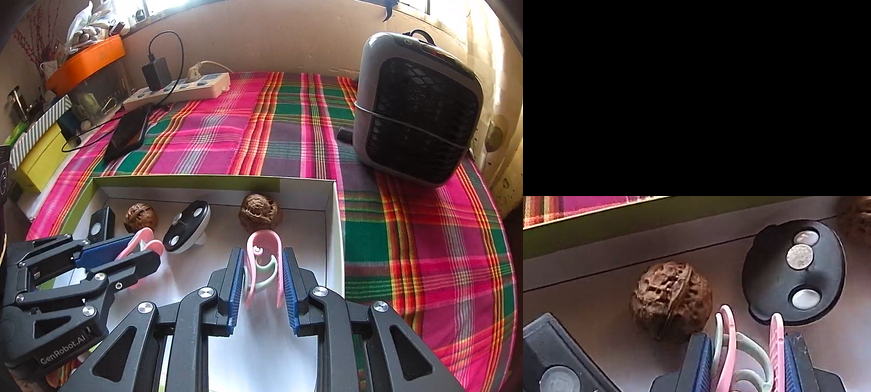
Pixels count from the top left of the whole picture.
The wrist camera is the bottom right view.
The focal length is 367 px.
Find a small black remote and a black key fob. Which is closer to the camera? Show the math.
Small black remote: pixel (558, 385), depth ≈ 9.3 cm
Black key fob: pixel (796, 272), depth ≈ 13.9 cm
Comparison: 9.3 < 13.9
Closer to the camera: small black remote
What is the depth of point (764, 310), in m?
0.136
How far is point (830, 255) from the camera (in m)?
0.140
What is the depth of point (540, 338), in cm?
10.0
